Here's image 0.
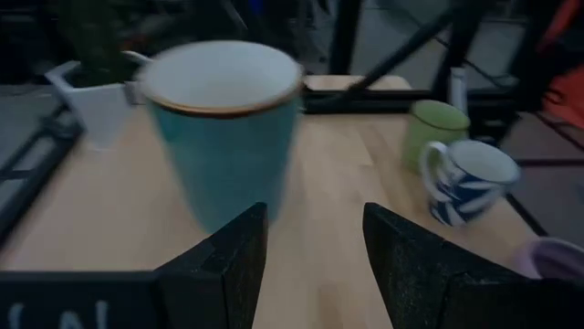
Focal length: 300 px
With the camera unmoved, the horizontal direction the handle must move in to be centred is left.
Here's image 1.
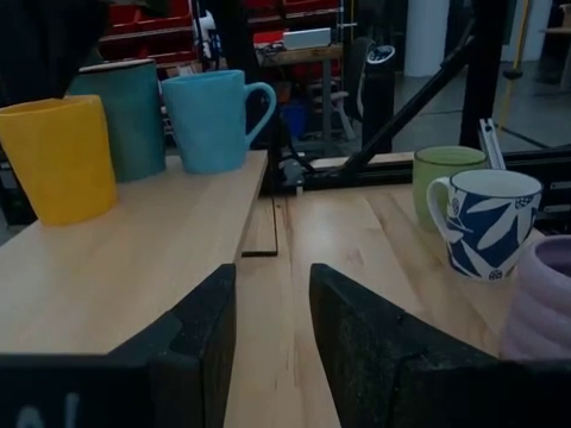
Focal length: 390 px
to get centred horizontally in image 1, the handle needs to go left.
